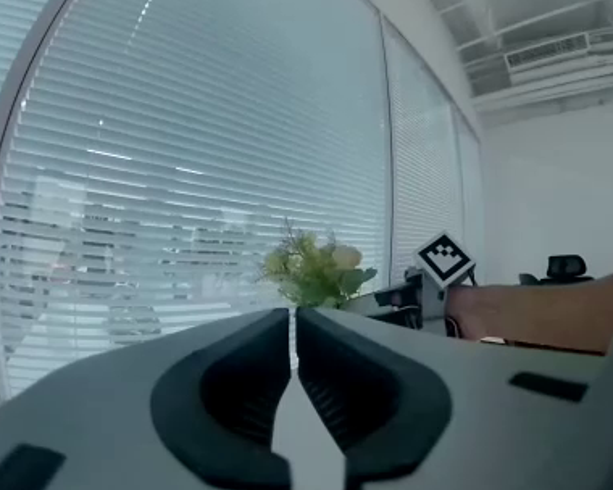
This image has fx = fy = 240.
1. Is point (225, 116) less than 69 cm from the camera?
Yes
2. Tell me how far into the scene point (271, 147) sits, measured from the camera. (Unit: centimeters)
Roughly 53.0 cm from the viewpoint.
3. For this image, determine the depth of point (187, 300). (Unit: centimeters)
Estimated at 44.3 cm.
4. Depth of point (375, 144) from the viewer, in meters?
It's roughly 0.808 m from the lens.
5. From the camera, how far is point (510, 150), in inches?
It's roughly 89.5 in from the lens.
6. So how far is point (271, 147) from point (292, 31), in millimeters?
Approximately 381 mm.
